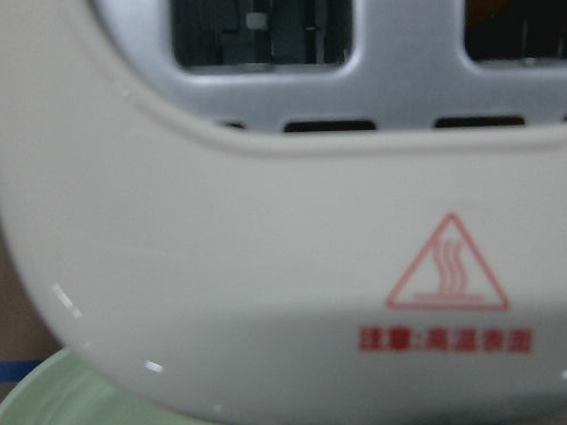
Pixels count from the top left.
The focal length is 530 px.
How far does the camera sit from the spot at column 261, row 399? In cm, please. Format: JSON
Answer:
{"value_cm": 8.0}
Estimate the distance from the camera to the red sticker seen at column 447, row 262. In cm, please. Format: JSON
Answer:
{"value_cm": 7.4}
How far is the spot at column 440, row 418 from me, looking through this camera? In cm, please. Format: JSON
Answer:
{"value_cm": 8.2}
